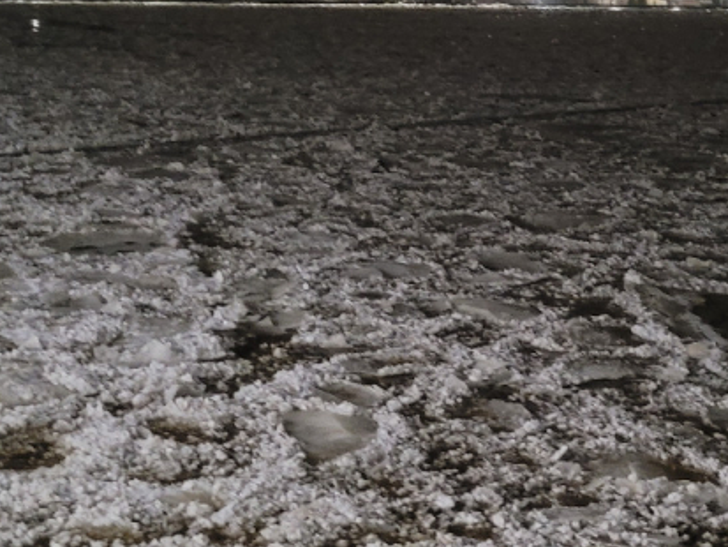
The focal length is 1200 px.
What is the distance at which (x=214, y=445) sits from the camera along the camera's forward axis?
2.54 metres

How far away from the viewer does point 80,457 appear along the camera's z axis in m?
2.46

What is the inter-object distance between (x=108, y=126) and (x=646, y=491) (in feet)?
19.3

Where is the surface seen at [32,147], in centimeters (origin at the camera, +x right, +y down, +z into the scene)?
(-177, -68, 666)

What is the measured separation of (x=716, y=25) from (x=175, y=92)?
2427cm

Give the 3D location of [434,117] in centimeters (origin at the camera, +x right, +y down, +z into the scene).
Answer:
(52, -114, 873)

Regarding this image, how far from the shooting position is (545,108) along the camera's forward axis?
9.55 m

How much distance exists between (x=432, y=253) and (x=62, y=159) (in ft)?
8.73

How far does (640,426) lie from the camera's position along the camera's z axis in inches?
106

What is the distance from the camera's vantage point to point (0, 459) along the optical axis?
2451 mm

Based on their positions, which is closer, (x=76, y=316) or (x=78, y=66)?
(x=76, y=316)

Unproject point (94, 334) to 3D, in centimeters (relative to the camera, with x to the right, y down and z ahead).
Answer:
(-71, 16, 325)

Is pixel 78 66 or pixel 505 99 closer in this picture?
pixel 505 99

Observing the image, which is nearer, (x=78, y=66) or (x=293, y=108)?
(x=293, y=108)

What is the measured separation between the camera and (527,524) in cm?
219

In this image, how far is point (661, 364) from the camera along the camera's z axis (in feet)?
10.2

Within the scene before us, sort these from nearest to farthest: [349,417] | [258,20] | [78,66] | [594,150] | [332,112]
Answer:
[349,417], [594,150], [332,112], [78,66], [258,20]

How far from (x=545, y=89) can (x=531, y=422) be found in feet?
29.3

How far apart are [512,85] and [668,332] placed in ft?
27.6

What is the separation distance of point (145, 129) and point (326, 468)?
5447mm

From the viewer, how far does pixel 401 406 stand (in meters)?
2.78

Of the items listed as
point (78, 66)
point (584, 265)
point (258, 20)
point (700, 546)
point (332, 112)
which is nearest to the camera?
point (700, 546)

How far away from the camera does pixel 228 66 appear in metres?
13.1
